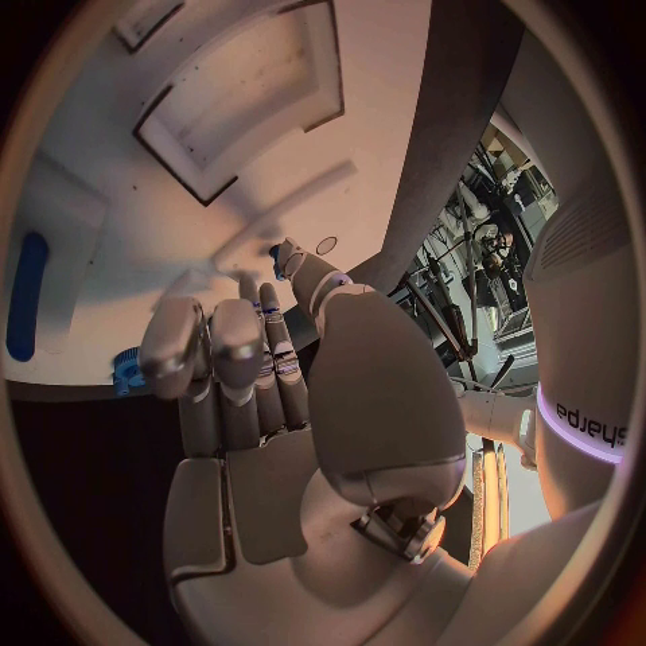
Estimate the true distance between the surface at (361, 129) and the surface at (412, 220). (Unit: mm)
180mm.

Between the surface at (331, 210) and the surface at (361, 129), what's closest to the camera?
The surface at (361, 129).

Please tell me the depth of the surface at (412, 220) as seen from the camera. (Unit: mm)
224mm.

